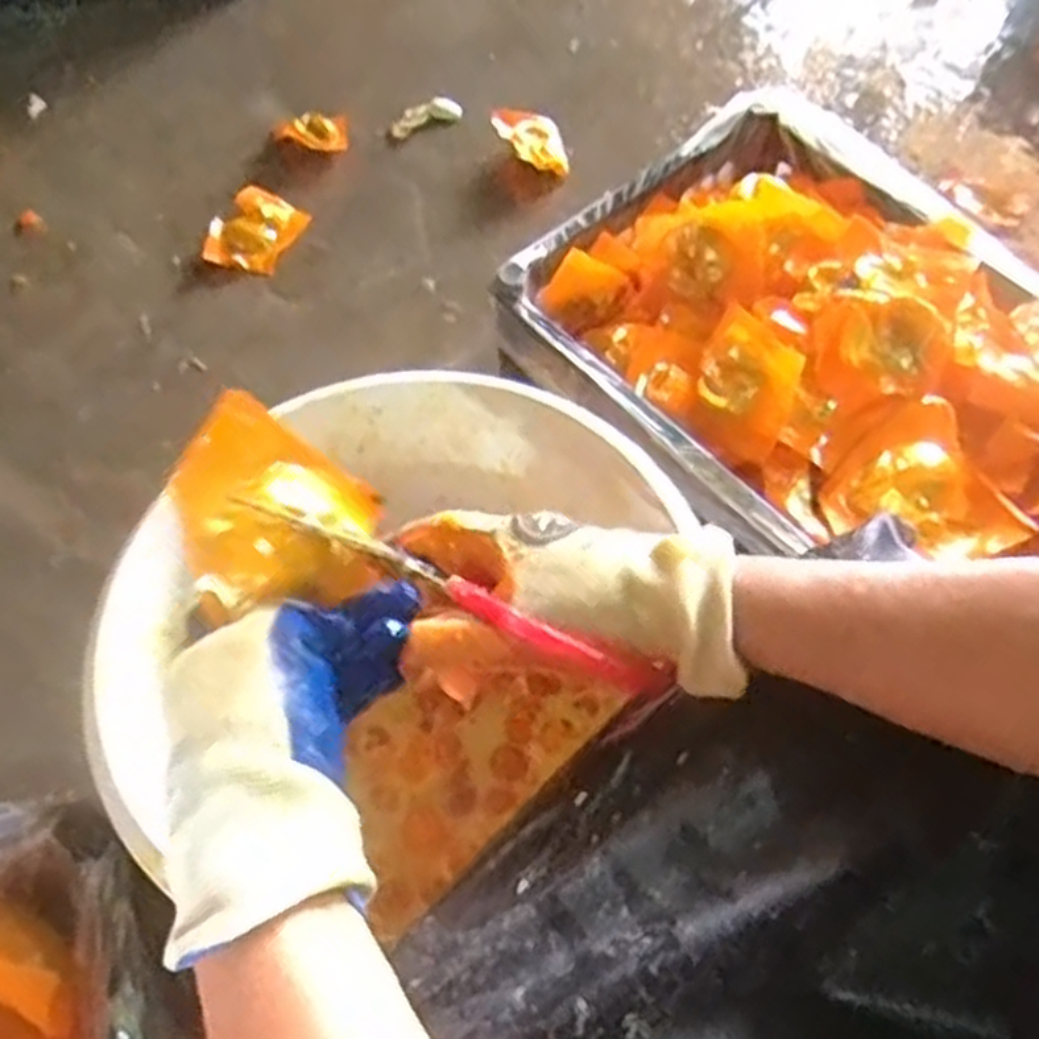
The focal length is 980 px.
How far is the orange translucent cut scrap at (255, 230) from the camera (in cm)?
111.9
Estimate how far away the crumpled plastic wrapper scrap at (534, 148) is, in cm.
116.1
